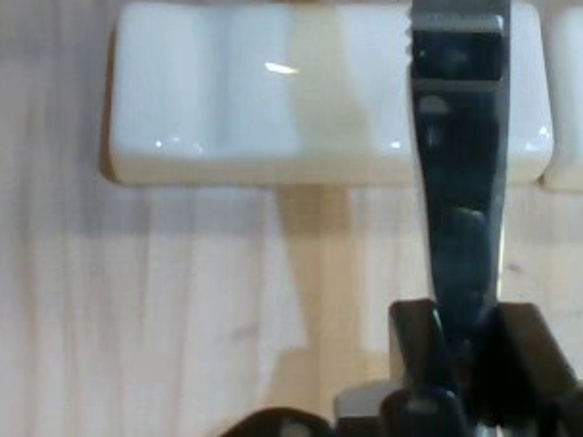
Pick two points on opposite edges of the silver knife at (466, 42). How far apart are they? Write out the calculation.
Actual span ~ 1.3 cm
Edges: (411, 42), (509, 42)
Span in the image = 509 - 411 = 98 px
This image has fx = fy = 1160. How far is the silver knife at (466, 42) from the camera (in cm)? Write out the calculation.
Distance = focal length * actual span / span in the image = 1160 * 1.3 / 98 = 15.4 cm
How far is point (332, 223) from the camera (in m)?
0.288
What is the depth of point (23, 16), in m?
0.299
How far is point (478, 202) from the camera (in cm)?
16.8
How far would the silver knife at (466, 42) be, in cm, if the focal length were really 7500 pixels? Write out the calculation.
Distance = focal length * actual span / span in the image = 7500 * 1.3 / 98 = 99.5 cm
